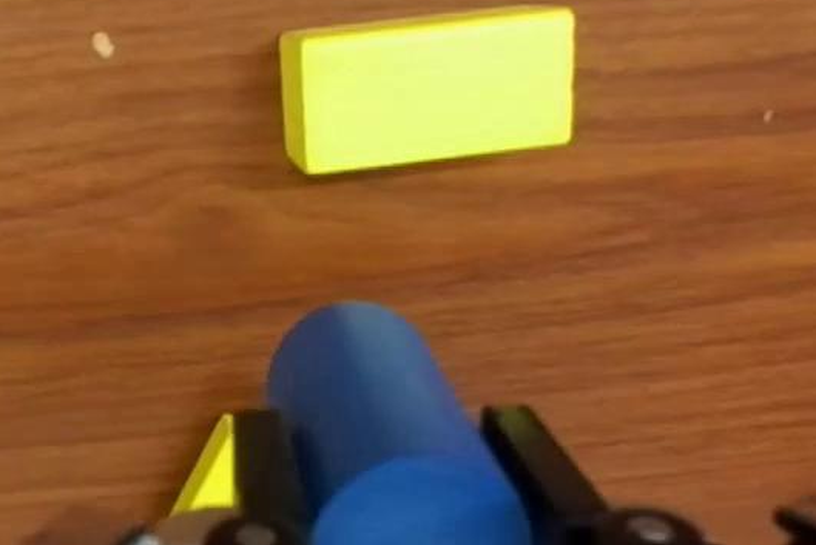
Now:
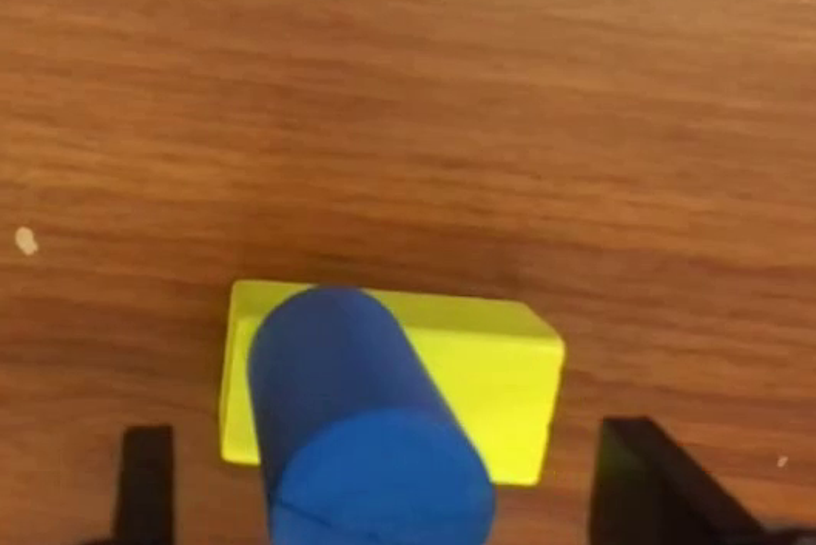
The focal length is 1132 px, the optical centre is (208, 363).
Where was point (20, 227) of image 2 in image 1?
[96, 32]
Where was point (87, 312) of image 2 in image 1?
[164, 98]
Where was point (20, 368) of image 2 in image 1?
[116, 160]
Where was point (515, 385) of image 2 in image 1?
[544, 61]
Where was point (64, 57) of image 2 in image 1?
out of view
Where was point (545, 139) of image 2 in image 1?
out of view
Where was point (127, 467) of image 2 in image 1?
on the gripper
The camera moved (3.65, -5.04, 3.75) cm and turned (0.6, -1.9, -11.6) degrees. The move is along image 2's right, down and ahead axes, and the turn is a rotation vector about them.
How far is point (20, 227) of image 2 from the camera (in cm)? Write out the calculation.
In image 1: (96, 32)
Lens distortion: small
Corrected for the turn = (96, 32) rotated by (-0.6, 1.9, 11.6) degrees = (201, 33)
Disparity in y = 33 - 227 = -194 px
Pixels from centre = 33 - 363 = -330 px
Depth = (focal length * move down - pixels from centre * move ahead) / disparity = (1132 * (-5.04) - (-330) * 3.75) / (-194) = (-5705.28 - (-1237.5)) / (-194) = -4467.78 / (-194) = 23.0 cm
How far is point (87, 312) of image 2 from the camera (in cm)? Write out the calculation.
In image 1: (164, 98)
Lens distortion: small
Corrected for the turn = (164, 98) rotated by (-0.6, 1.9, 11.6) degrees = (254, 111)
Disparity in y = 111 - 312 = -201 px
Pixels from centre = 111 - 363 = -252 px
Depth = (focal length * move down - pixels from centre * move ahead) / disparity = (1132 * (-5.04) - (-252) * 3.75) / (-201) = (-5705.28 - (-945)) / (-201) = -4760.28 / (-201) = 23.7 cm
